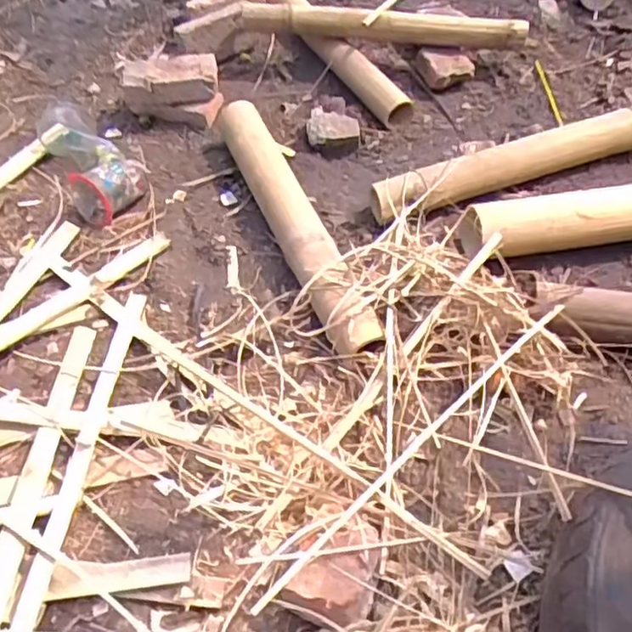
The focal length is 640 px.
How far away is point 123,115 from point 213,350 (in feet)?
1.910

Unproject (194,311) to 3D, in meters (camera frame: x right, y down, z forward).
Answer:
(-0.181, -0.007, 0.964)

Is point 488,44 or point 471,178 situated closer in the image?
point 471,178

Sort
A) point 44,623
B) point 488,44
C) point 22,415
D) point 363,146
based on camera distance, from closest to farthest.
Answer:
1. point 44,623
2. point 22,415
3. point 363,146
4. point 488,44

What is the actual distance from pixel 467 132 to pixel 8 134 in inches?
33.63

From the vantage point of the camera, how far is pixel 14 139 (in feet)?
3.924

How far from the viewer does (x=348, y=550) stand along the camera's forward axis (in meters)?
0.704

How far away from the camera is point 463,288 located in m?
0.887

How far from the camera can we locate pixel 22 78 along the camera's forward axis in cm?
132.2

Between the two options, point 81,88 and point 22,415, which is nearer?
point 22,415

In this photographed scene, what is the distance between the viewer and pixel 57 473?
2.705 feet

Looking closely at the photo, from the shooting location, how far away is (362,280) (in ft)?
2.921

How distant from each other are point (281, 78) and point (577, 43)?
0.652 m

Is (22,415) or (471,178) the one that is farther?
(471,178)

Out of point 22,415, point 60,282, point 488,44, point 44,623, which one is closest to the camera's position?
point 44,623

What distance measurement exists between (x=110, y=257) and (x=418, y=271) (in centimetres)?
48.8

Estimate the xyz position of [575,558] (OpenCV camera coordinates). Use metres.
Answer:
(0.247, 0.231, 0.613)

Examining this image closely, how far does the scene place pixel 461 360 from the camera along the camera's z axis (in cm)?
87.7

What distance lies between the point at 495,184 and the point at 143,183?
0.585 meters

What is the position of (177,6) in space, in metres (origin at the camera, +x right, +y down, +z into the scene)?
(-0.301, -0.676, 1.406)

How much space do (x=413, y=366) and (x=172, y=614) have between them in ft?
1.389

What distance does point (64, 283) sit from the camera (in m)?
1.014

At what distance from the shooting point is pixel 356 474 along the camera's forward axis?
76.3 cm
